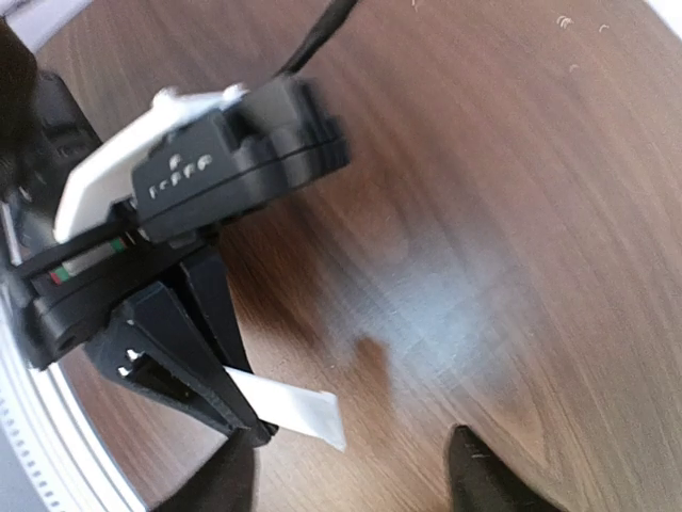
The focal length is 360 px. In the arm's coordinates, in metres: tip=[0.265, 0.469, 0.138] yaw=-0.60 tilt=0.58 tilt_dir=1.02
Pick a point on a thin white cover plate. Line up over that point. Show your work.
Thin white cover plate: pixel (298, 408)
Going straight down, the gripper lands at: (357, 375)
Gap right in the image ≈ -0.018 m
Gap up in the image ≈ 0.006 m (as if seen from straight overhead; perspective puts the point's pixel below the landing spot)
Image right, in the arm's axes = (cos(yaw), sin(yaw)) = (cos(-0.60), sin(-0.60)) = (0.825, -0.565)
Image up, in the arm's axes = (-sin(yaw), cos(yaw)) = (0.565, 0.825)
Move = gap right · image right + gap up · image up = -0.018 · (0.825, -0.565) + 0.006 · (0.565, 0.825) = (-0.011, 0.015) m
New position = tip + move = (0.265, 0.469) + (-0.011, 0.015) = (0.254, 0.484) m
Length of the move = √((-0.011)² + 0.015²) = 0.019 m
Already lined up (within 0.02 m)? 0.019 < 0.02, so yes
